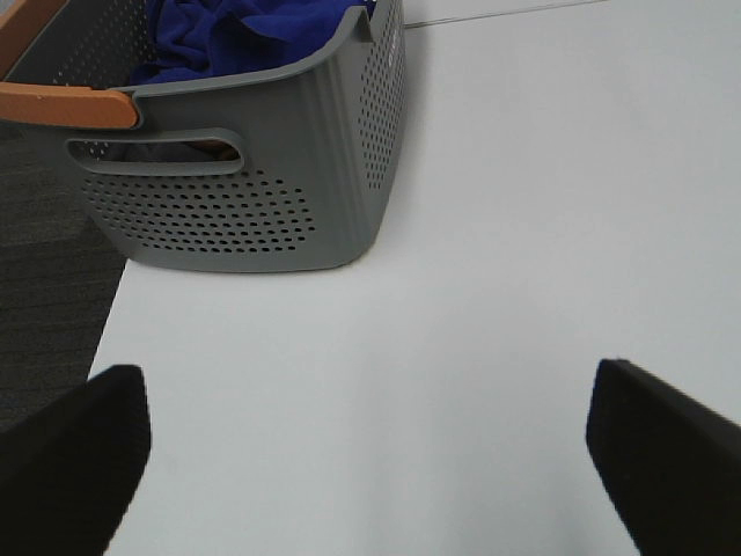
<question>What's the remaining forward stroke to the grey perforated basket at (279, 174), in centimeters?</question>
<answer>Measured along the approach axis, the fingertips are short of the grey perforated basket at (279, 174) by 27.3 cm.</answer>
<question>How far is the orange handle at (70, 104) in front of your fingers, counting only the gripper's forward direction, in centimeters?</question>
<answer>The axial distance from the jaws to the orange handle at (70, 104) is 24.3 cm.</answer>
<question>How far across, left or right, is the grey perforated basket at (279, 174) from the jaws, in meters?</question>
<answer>The left/right gap between the gripper fingers and the grey perforated basket at (279, 174) measures 0.055 m to the left.</answer>
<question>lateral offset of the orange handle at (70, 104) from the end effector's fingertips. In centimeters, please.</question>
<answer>The off-center distance of the orange handle at (70, 104) from the gripper centerline is 16.9 cm to the left.</answer>
